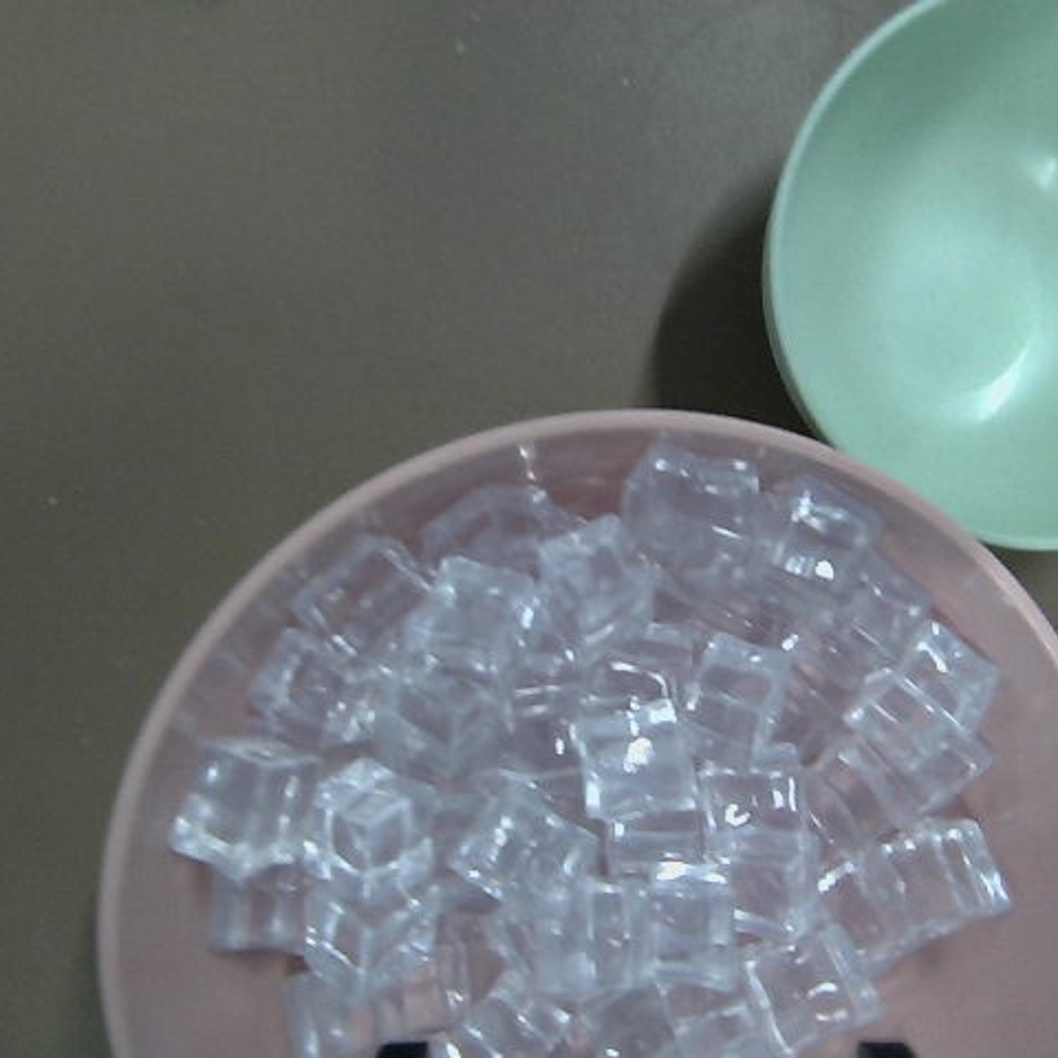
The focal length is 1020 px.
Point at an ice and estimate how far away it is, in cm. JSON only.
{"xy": [234, 825], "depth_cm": 22.0}
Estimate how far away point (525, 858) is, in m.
0.23
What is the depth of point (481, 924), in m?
0.24
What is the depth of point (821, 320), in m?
0.27
